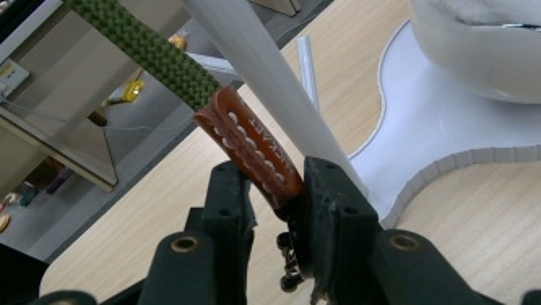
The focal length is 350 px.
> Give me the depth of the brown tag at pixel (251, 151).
approximately 0.09 metres
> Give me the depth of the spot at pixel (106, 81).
approximately 1.39 metres
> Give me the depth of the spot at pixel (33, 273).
approximately 1.03 metres
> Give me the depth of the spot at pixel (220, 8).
approximately 0.12 metres
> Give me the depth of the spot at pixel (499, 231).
approximately 0.20 metres
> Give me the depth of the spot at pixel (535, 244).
approximately 0.19 metres
